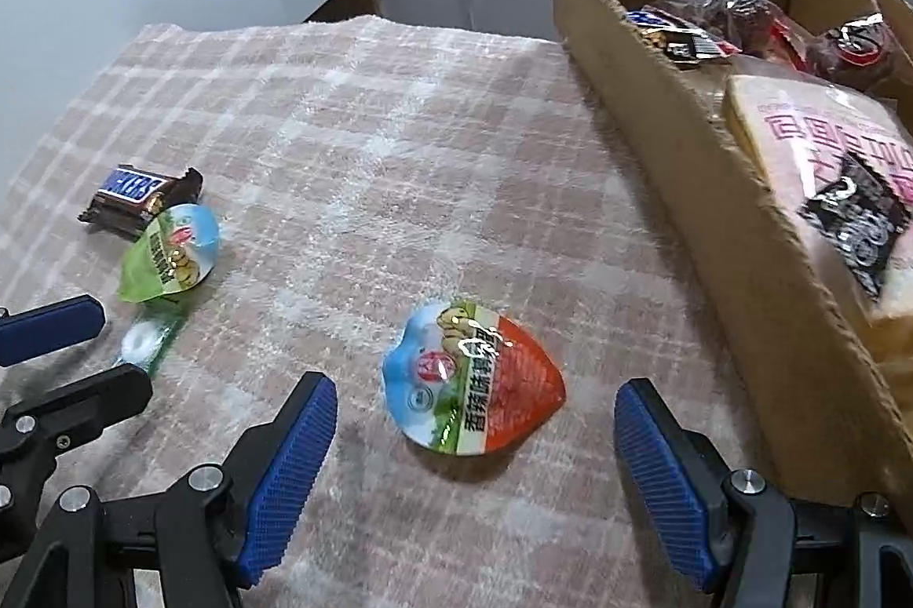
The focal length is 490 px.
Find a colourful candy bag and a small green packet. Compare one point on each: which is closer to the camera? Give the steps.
Colourful candy bag: pixel (470, 384), depth ≈ 11.5 cm
Small green packet: pixel (174, 256), depth ≈ 14.8 cm
Compare the depths: 11.5 < 14.8
Closer to the camera: colourful candy bag
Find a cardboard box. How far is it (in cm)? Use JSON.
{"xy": [832, 426], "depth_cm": 7.1}
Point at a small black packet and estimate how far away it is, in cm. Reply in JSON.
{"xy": [859, 213], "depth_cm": 8.2}
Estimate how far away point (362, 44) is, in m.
0.23
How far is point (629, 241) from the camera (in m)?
0.15
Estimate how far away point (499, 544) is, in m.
0.11
